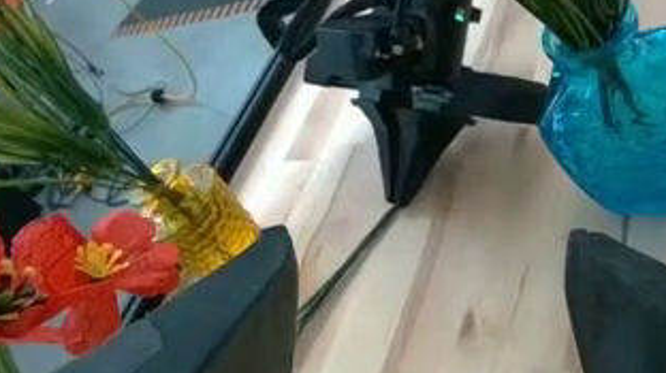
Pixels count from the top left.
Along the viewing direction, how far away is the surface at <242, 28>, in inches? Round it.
Somewhere near 118 inches.
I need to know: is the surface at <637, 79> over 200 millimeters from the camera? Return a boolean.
true
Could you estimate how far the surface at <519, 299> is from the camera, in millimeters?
Estimated at 403 millimeters.
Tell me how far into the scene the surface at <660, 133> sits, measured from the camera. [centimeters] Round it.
That's 33 centimeters.
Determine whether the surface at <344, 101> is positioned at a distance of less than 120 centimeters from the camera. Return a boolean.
true
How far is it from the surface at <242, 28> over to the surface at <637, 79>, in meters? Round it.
Approximately 2.80 meters.
